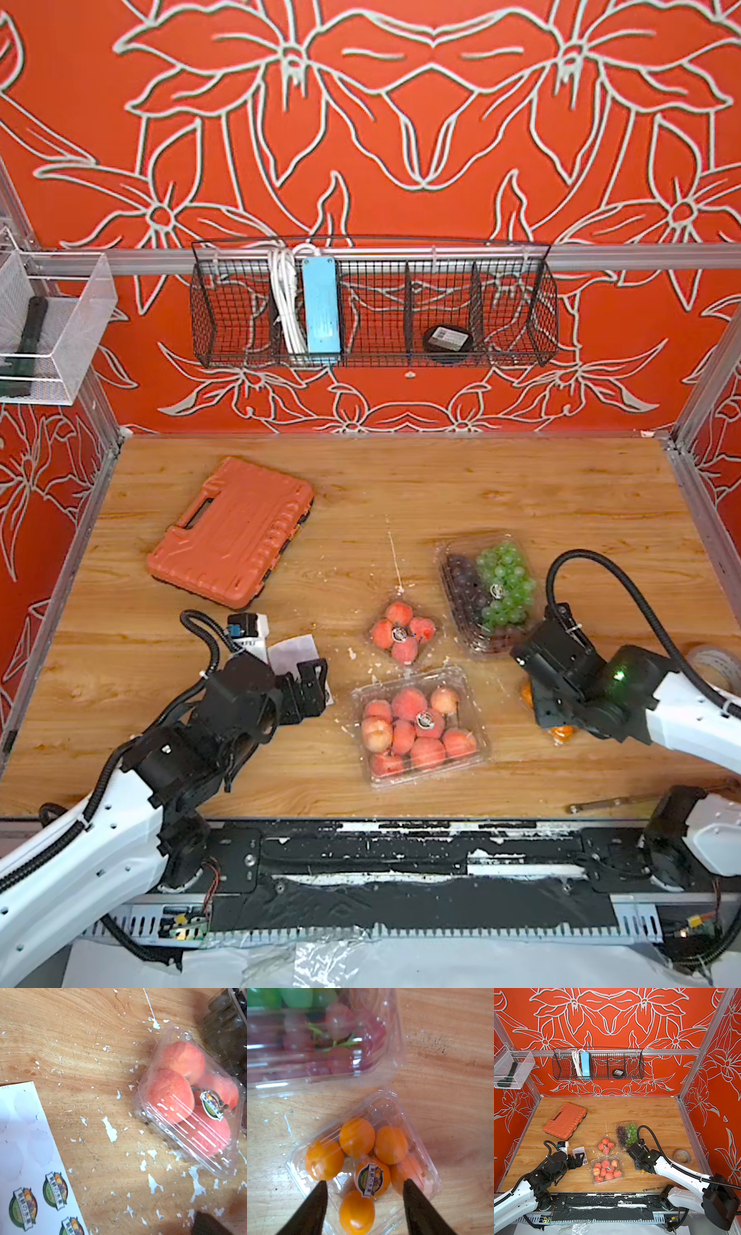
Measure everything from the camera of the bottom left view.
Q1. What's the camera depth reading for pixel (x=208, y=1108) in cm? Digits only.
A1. 23.0

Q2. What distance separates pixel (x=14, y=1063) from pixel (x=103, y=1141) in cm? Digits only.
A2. 9.1

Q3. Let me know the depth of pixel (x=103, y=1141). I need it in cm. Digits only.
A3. 20.7

